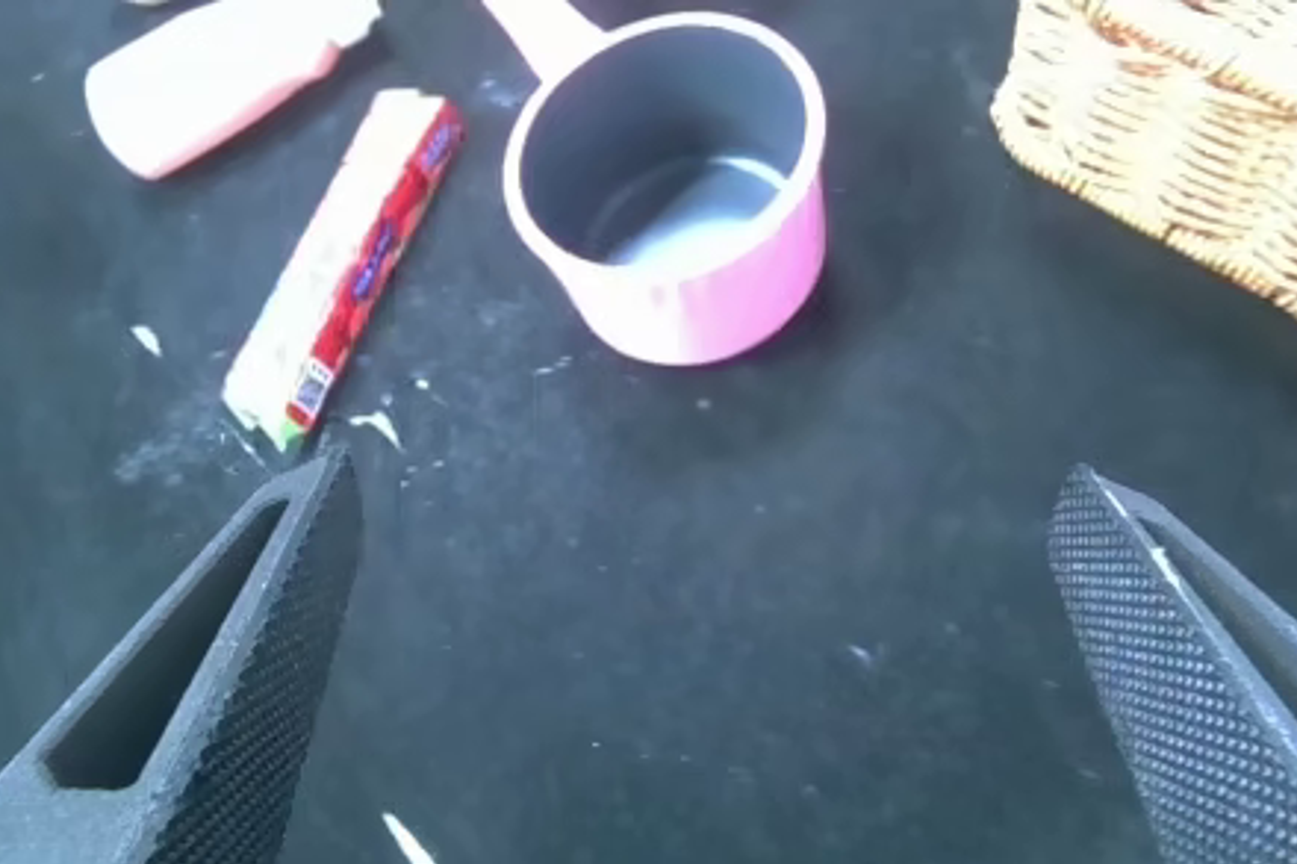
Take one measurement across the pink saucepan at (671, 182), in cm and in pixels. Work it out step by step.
True span: about 8.6 cm
Opposite edges: (505, 182), (820, 182)
Span in pixels = 820 - 505 = 315 px
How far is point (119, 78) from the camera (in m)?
0.362
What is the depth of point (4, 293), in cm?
38.5
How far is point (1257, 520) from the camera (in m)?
0.237
